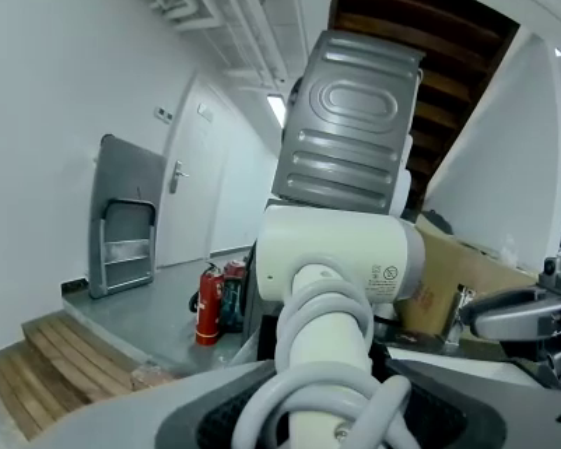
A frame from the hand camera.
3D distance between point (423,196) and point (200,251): 3.06 metres
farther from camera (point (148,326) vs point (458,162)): point (458,162)
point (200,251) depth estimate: 2.96 metres
